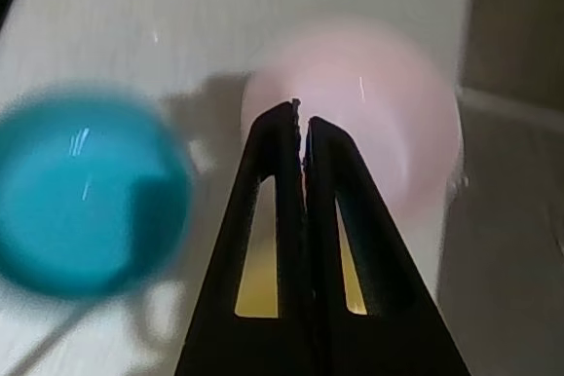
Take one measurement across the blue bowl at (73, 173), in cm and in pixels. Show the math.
Real size ≈ 10.3 cm
Endpoints: (73, 90), (73, 298)
Size in pixels = 298 - 90 = 208 px
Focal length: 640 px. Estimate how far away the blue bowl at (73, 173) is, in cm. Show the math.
Depth = focal length × real size / size in pixels = 640 × 10.3 / 208 = 31.7 cm
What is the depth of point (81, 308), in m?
0.298
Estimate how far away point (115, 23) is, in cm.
35.3
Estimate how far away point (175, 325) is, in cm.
31.3
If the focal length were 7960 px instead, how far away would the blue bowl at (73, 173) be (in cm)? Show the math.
Depth = focal length × real size / size in pixels = 7960 × 10.3 / 208 = 394.2 cm
